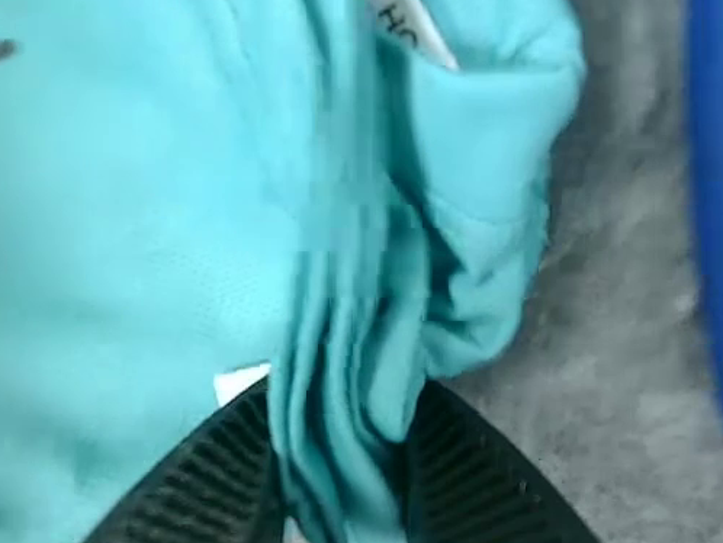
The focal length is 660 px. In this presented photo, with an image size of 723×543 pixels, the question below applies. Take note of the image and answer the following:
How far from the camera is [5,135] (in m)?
0.130

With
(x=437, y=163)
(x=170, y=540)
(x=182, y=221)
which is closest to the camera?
(x=170, y=540)

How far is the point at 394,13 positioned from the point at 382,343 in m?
0.054

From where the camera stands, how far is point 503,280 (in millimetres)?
112

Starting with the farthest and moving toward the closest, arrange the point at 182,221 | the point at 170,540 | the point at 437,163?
the point at 182,221 > the point at 437,163 > the point at 170,540

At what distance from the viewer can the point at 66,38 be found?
0.124 metres

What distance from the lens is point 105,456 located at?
141 millimetres

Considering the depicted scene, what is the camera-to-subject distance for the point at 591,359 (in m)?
0.127

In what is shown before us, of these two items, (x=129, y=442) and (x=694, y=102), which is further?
(x=129, y=442)

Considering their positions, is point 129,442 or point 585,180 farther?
point 129,442

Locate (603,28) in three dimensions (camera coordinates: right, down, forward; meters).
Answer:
(0.042, -0.042, 0.114)

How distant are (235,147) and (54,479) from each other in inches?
3.22

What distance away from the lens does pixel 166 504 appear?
0.094 m

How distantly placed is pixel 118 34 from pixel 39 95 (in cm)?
2.0

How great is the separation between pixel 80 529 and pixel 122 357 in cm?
4.0

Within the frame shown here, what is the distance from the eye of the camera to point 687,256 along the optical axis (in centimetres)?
11.9

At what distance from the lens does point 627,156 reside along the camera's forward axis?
118mm

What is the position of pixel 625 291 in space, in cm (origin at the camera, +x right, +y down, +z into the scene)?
(5.0, 0.4, 12.3)

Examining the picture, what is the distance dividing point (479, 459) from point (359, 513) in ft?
0.085

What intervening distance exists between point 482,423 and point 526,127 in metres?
0.049

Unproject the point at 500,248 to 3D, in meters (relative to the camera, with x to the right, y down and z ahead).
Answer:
(0.023, -0.004, 0.109)

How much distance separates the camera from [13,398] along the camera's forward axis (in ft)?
0.463

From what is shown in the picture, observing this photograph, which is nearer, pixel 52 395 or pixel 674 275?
pixel 674 275
